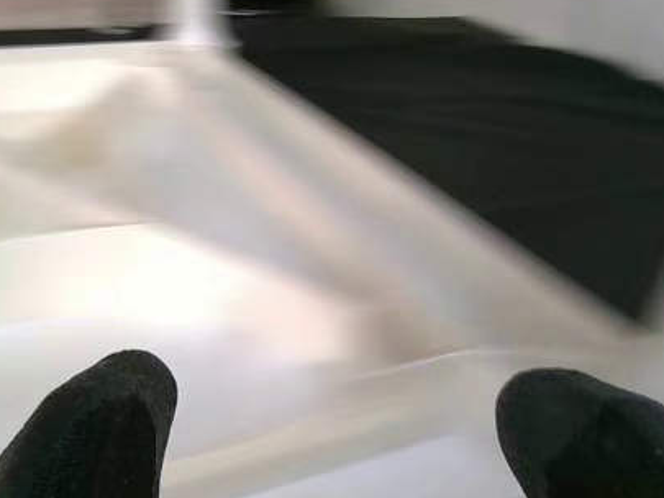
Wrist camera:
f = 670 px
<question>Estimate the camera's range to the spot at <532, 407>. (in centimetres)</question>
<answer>9.3 centimetres</answer>
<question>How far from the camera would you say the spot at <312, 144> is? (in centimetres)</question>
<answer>34.5 centimetres</answer>
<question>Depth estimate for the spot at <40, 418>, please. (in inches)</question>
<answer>2.9 inches</answer>
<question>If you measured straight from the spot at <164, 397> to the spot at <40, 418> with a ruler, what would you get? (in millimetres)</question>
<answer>21 millimetres</answer>
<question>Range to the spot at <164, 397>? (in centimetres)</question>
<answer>9.2 centimetres</answer>
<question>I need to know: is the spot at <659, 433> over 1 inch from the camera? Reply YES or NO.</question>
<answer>YES</answer>
